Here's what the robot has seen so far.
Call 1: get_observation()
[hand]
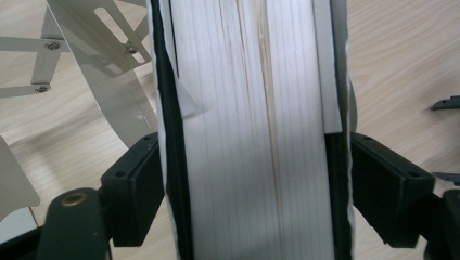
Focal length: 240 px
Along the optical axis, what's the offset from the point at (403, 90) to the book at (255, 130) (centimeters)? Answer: -22.2 cm
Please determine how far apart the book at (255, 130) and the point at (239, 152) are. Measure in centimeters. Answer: 0.8 cm
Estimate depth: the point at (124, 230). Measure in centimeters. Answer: 6.8 cm
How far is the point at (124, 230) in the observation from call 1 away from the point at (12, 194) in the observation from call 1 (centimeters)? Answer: 19.9 cm
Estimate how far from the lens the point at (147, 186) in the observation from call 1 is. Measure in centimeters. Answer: 7.5 cm
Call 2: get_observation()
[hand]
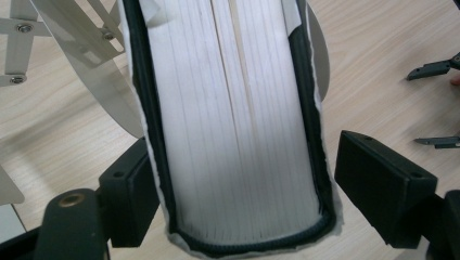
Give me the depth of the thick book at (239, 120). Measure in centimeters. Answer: 5.7 cm
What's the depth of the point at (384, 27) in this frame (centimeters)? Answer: 31.0 cm
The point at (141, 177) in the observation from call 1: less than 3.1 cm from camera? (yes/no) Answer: No
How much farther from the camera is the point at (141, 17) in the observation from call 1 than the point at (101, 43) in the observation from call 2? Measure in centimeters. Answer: 6.1 cm
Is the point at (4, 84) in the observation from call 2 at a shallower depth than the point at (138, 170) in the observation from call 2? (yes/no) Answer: No
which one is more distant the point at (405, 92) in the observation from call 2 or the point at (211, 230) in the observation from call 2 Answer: The point at (405, 92) in the observation from call 2
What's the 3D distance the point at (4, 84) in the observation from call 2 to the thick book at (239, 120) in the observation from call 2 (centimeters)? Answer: 22.2 cm
